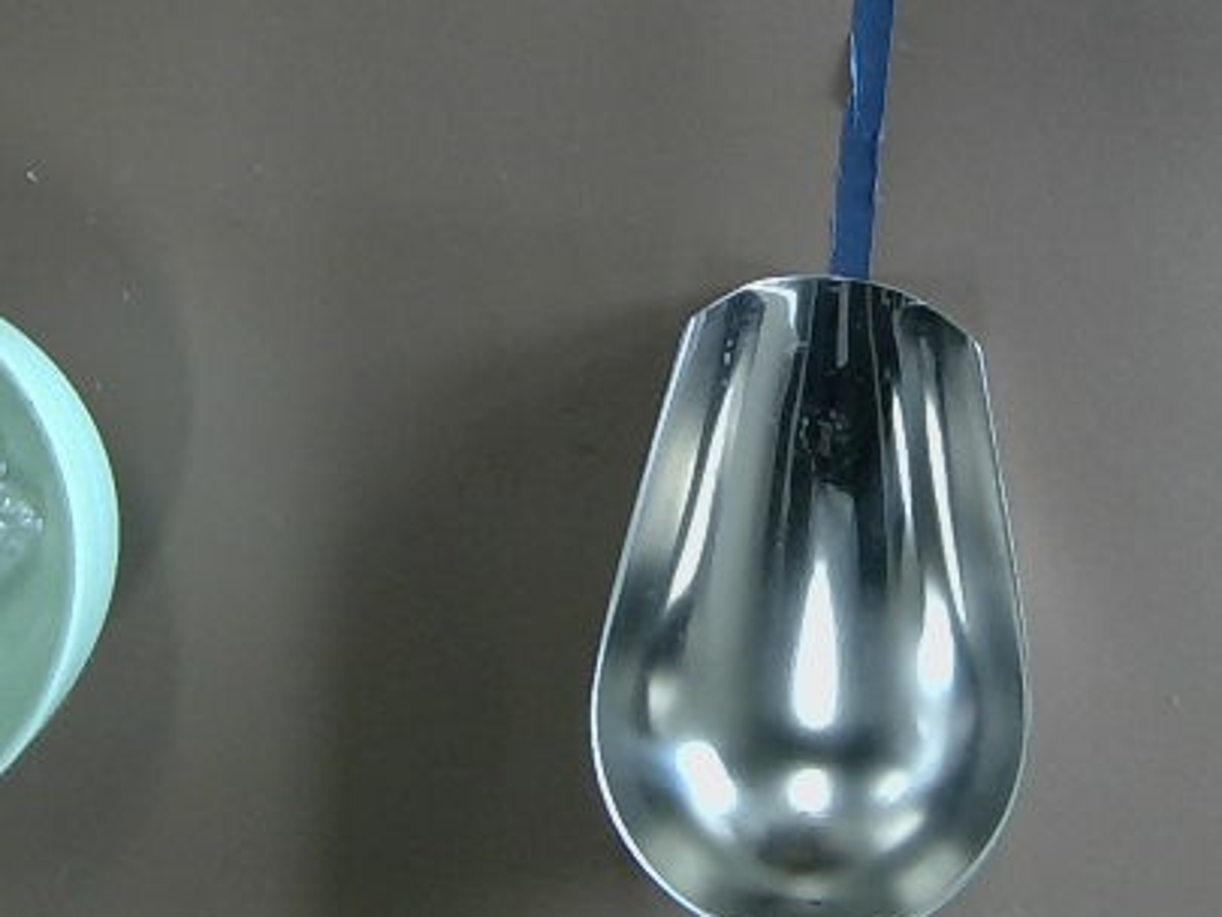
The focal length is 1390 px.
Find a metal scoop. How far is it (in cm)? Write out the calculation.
Location: (813, 704)
Opposite edges: (601, 640), (1021, 640)
Size in the image = 1021 - 601 = 420 px
True size ~ 9.6 cm
Distance from the camera = focal length * true size / size in the image = 1390 * 9.6 / 420 = 31.8 cm
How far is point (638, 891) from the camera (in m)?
0.35
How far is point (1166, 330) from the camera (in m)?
0.34
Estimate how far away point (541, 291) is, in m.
0.35
